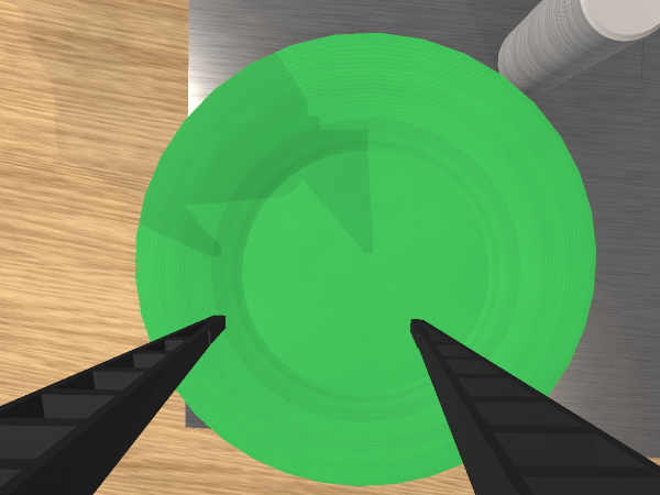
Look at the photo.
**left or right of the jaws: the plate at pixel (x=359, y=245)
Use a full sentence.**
In this image, the plate sits on the gripper's right.

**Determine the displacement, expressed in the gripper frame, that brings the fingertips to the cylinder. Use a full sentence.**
Reaching the cylinder means the fingers travel 8.5 cm to the right, 9.6 cm up and 0.4 cm forward.

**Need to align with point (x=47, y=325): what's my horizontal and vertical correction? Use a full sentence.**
In the plane at right angles to the fingers, the tool must move to align with point (x=47, y=325) by 14.4 cm to the left and 2.0 cm down.

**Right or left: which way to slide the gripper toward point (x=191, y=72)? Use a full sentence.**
With respect to the fingers, point (x=191, y=72) is located on the left.

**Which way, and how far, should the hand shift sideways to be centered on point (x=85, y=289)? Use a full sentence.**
Measured sideways from the fingers, the position of point (x=85, y=289) is 12.3 cm to the left.

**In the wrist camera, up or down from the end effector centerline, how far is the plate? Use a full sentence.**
In the end effector frame, the vertical misalignment between the approach axis and the plate is 2.1 cm up.

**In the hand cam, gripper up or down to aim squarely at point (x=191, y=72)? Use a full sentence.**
Going by the hand-eye camera, the hand must shift toward point (x=191, y=72) up.

